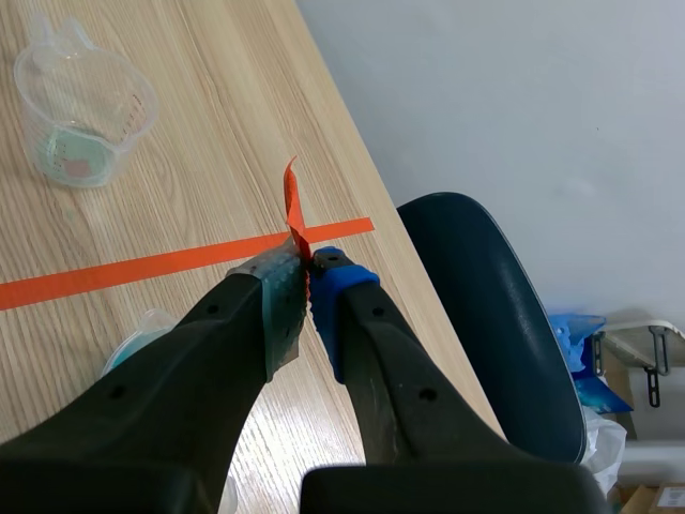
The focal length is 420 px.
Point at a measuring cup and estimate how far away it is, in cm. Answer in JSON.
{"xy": [89, 102], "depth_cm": 39.4}
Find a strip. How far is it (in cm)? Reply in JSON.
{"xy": [36, 289], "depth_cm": 31.1}
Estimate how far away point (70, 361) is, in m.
0.305
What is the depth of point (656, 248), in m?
1.359
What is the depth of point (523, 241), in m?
1.406
